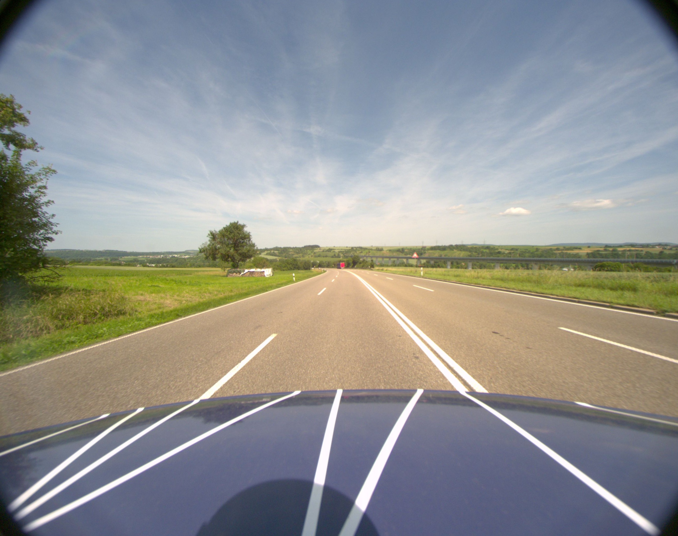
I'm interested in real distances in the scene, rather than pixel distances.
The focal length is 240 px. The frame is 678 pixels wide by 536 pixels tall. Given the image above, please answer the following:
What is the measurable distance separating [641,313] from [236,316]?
12335 mm

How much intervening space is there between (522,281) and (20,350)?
65.7 feet

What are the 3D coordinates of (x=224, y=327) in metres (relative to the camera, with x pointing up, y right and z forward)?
(-1.67, -3.44, 7.08)

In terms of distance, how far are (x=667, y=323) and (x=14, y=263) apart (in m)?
17.0

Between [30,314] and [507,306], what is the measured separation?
570 inches

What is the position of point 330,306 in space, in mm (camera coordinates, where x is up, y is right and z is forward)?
(-1501, -413, 10008)

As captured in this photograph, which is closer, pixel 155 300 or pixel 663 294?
pixel 663 294

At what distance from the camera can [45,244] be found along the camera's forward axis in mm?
7586

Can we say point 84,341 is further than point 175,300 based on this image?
No

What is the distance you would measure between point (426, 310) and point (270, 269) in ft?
141

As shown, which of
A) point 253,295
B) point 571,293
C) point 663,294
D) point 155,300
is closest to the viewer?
point 663,294

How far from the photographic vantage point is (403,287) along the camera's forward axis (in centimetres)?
1689

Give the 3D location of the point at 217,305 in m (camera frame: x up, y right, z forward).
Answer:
(-1.62, -5.78, 11.17)

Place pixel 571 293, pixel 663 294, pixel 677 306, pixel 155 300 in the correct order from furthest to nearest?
pixel 155 300 → pixel 571 293 → pixel 663 294 → pixel 677 306

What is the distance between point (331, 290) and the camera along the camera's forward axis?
55.7ft

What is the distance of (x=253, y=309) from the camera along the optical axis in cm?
1002

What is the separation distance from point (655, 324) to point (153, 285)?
84.1ft

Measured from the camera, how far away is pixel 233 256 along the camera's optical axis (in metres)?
47.5

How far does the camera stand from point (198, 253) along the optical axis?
48.6 meters

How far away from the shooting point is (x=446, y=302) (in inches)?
390

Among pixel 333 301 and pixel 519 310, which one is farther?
pixel 333 301

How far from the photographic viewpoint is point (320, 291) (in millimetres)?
15849

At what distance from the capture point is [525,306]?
8622 millimetres
